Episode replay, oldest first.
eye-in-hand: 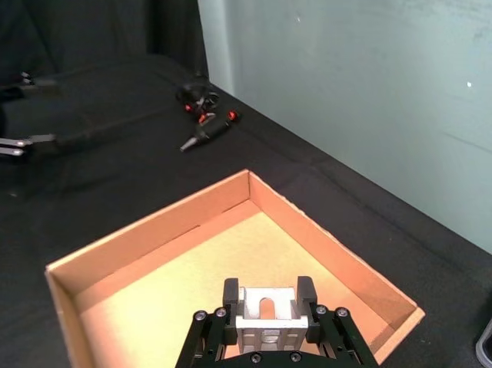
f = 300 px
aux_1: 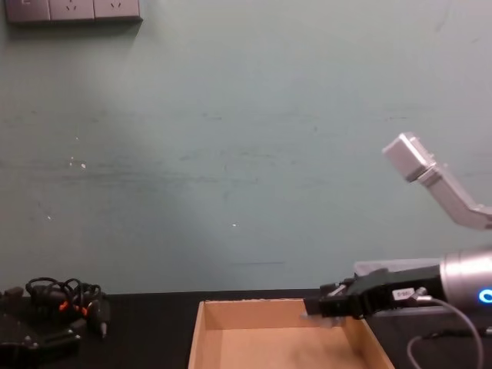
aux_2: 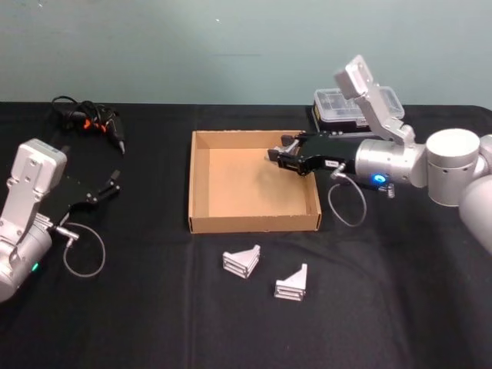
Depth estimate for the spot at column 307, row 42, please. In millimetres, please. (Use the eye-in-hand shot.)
The spot at column 307, row 42 sits about 703 mm away.

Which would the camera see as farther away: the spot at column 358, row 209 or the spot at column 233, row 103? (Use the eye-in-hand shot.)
The more distant is the spot at column 233, row 103.

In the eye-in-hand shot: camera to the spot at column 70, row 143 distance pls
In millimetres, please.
Approximately 441 mm.

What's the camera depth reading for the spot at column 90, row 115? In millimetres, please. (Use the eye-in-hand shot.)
Its depth is about 502 mm.

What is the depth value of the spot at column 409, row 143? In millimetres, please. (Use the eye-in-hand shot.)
The camera is 591 mm from the spot at column 409, row 143.

